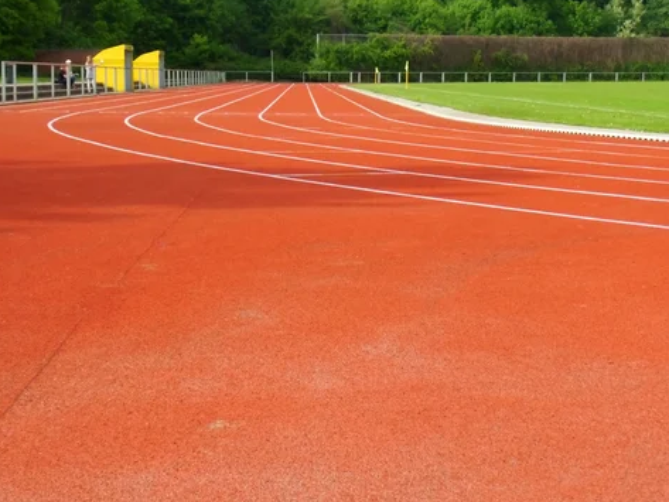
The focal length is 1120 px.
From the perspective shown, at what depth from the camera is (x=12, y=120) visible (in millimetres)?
22831

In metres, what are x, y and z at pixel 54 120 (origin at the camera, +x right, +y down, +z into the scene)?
(-5.83, -2.71, 23.46)

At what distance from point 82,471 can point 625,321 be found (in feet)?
10.5

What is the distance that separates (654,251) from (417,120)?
1863cm

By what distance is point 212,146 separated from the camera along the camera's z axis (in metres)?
16.9

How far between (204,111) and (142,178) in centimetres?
1853

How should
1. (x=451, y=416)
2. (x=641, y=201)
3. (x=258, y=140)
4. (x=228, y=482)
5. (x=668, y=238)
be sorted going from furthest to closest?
(x=258, y=140), (x=641, y=201), (x=668, y=238), (x=451, y=416), (x=228, y=482)

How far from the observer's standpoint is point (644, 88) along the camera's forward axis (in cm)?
5725

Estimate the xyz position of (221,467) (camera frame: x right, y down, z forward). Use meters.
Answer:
(-0.38, 0.73, 3.81)

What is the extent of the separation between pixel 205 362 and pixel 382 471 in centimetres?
154

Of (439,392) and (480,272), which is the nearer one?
(439,392)

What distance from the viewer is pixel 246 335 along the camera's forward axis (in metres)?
5.56

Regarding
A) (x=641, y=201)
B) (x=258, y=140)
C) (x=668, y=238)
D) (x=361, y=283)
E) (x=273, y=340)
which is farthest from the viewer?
(x=258, y=140)

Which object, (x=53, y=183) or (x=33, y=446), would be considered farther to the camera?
(x=53, y=183)

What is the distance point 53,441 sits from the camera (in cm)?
406

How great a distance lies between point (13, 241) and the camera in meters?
8.22

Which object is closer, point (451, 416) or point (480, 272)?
point (451, 416)

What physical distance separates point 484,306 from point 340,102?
34394 millimetres

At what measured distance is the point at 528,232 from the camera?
875 centimetres

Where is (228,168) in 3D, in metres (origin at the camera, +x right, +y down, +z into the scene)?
(-1.27, -0.98, 13.39)

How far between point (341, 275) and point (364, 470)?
11.1 ft

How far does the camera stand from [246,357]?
5181mm

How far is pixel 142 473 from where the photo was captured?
3.76 metres
